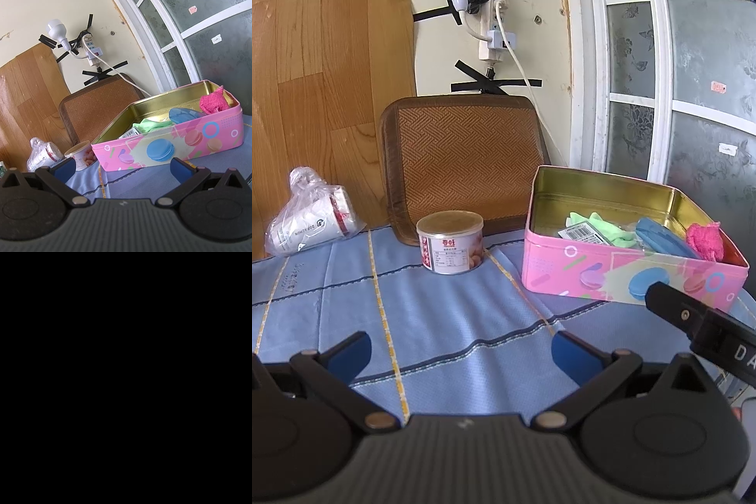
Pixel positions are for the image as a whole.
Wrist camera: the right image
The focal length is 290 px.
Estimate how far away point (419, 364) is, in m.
0.235
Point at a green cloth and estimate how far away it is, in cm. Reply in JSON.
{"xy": [609, 229], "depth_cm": 34.4}
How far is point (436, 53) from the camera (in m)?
0.452
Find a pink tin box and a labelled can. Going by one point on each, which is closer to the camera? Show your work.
Pink tin box: pixel (606, 271), depth ≈ 27.3 cm
Labelled can: pixel (450, 242), depth ≈ 33.0 cm
Depths: 27.3 < 33.0
Answer: pink tin box
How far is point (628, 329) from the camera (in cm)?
25.3
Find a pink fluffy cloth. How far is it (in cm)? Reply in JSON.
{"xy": [707, 240], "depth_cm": 28.4}
